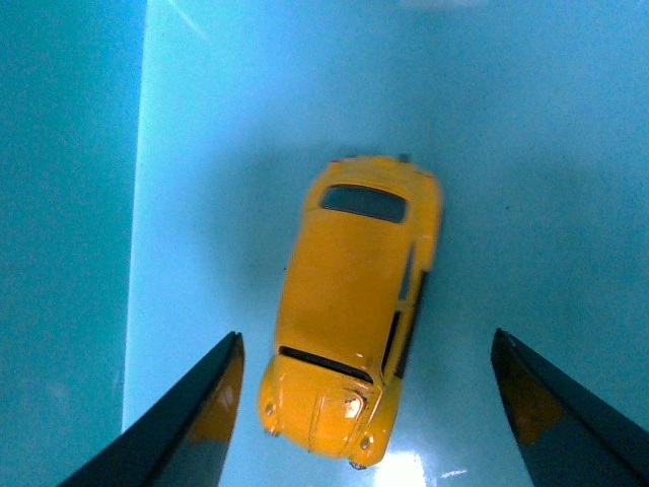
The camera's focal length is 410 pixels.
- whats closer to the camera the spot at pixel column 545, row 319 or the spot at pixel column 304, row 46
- the spot at pixel column 545, row 319
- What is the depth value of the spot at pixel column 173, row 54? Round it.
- 18 cm
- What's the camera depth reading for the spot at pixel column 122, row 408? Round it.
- 17 cm
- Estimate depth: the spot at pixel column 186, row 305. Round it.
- 17 cm
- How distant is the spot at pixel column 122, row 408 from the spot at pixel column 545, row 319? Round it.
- 17 cm
